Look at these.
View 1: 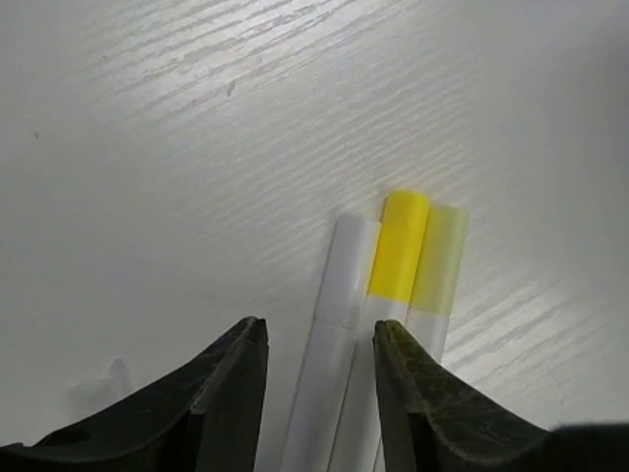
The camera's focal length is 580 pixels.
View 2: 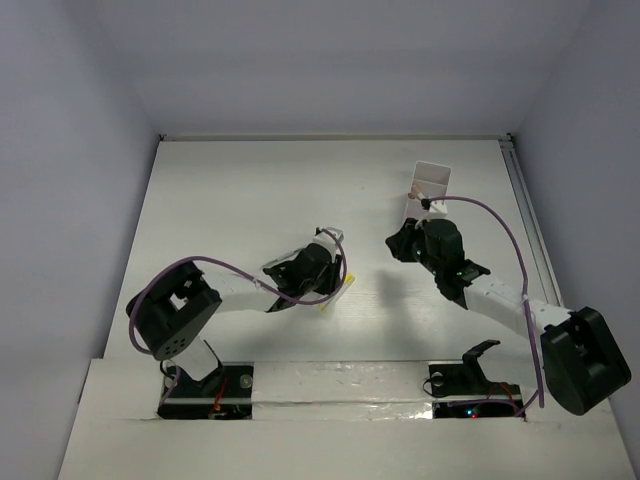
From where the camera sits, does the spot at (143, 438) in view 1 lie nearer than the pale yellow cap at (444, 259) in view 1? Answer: yes
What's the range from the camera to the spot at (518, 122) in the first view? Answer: 17.2 cm
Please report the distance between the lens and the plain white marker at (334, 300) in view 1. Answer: 16.1 cm
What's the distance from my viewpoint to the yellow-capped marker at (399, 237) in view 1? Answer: 16.1 cm
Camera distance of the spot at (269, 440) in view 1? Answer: 15.7 cm
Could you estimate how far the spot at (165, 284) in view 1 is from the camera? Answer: 15.3 cm
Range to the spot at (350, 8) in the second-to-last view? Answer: 16.3 cm
